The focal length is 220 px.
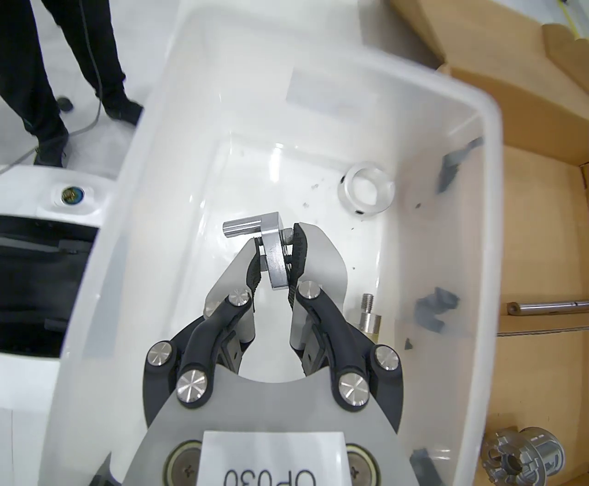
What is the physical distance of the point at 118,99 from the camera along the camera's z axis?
77.7 centimetres

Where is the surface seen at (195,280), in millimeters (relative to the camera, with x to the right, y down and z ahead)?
(-70, 31, 179)

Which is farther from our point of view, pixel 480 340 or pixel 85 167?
pixel 85 167

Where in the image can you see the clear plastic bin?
(487, 229)

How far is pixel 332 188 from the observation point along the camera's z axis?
20.2 centimetres

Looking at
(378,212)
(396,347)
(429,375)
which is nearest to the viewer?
(429,375)

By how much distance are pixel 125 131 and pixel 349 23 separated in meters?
0.939

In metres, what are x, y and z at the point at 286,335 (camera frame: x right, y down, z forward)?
(0.002, 0.076, 0.181)

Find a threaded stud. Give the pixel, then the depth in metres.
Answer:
(368, 317), 0.173 metres

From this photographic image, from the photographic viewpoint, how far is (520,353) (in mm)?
213

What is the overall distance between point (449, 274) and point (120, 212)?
0.185m

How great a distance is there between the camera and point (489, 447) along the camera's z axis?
0.609ft

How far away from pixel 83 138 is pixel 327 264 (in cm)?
115.2

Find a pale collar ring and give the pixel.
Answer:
[366,188]

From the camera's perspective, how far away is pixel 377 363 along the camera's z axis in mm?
68

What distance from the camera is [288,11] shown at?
0.230m

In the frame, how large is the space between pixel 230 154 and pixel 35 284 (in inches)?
21.93

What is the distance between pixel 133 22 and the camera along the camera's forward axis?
99.0cm

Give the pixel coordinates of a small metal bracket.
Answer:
(271, 249)

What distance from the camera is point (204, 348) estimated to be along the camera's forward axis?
0.068 m

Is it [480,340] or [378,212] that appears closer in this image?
[480,340]
